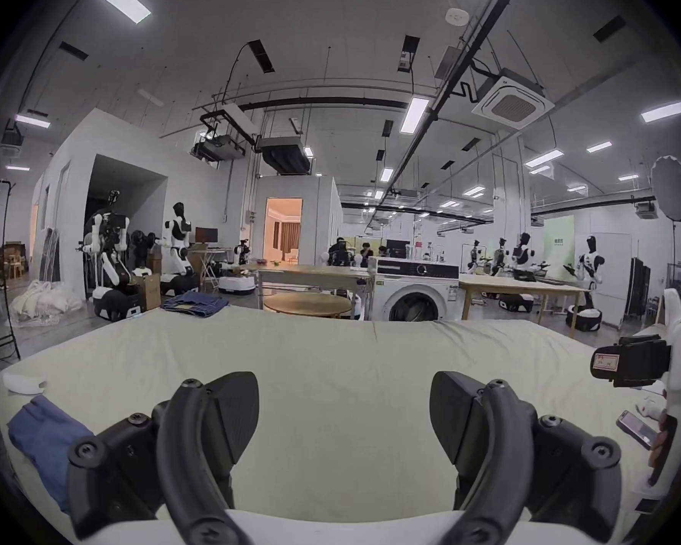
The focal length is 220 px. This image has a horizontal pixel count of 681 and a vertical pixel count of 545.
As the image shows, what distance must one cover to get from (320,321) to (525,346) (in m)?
0.87

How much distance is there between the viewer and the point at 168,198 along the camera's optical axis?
11.890 ft

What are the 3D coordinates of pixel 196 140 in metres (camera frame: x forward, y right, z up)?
(4.316, -3.887, 3.571)

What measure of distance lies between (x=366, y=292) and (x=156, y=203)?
5.01m

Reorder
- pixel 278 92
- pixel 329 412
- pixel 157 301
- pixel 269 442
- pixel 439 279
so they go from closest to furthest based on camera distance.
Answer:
pixel 269 442 → pixel 329 412 → pixel 439 279 → pixel 157 301 → pixel 278 92

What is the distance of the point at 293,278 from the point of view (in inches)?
62.17

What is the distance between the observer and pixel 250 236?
242.13 inches

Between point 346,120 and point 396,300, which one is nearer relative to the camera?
point 396,300

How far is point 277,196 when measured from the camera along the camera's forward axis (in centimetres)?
624.6

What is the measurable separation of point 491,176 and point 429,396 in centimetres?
859.5

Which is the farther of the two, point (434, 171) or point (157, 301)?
point (434, 171)

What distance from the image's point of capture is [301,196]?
6229mm

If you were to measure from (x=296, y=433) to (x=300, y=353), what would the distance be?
0.31 meters

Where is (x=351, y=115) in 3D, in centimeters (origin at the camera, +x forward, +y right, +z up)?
(567.6, 34.0, 489.9)

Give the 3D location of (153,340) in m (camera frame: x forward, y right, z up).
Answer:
(0.491, -0.580, -0.209)

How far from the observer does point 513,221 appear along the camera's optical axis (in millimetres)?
5115

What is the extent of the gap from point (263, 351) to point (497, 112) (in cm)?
416.1

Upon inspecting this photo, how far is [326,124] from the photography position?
6.21 m

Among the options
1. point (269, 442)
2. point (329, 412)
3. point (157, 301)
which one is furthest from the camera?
point (157, 301)

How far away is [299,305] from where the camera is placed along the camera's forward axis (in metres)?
1.72

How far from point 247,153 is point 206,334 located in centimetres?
649.8

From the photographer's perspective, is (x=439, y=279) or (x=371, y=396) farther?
(x=439, y=279)

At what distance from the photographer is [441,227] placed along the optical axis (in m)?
7.63
